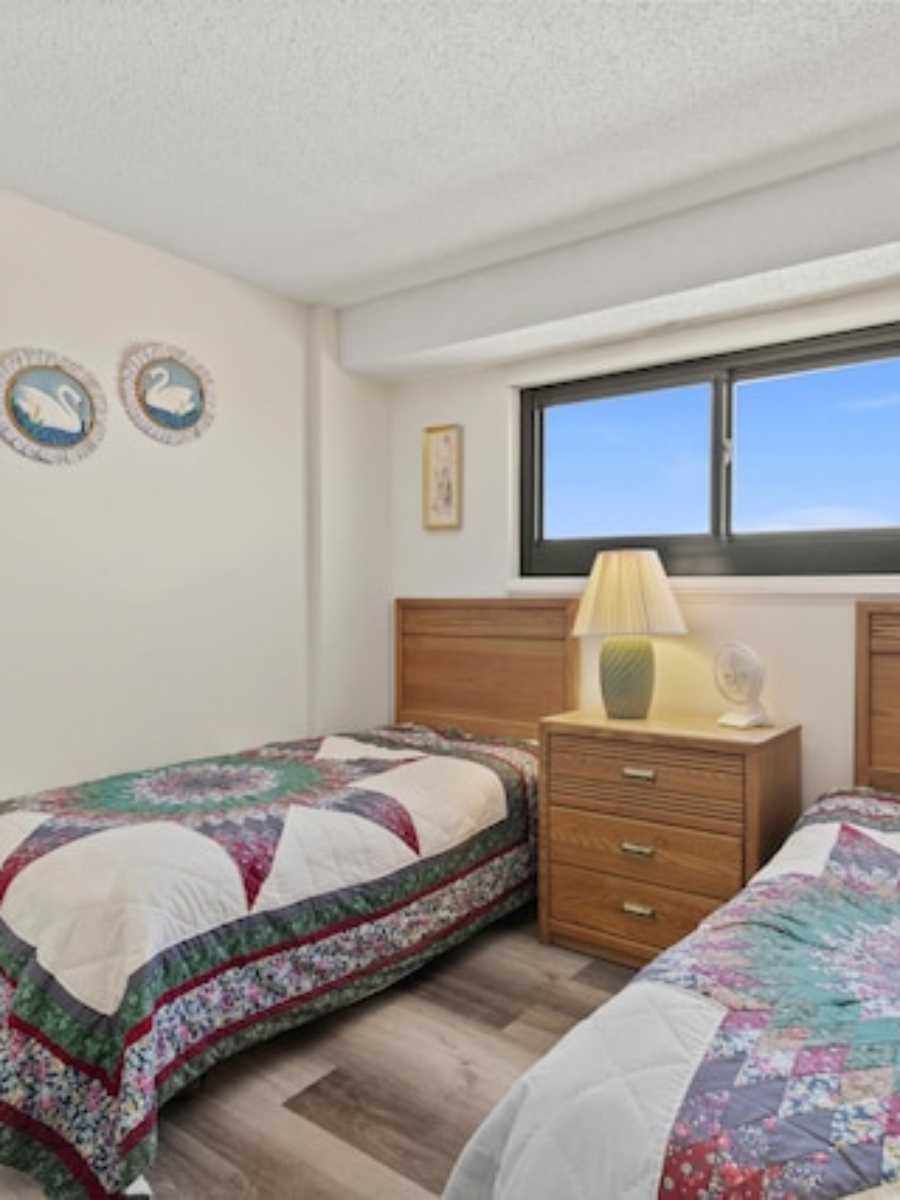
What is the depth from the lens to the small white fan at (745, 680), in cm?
245.8
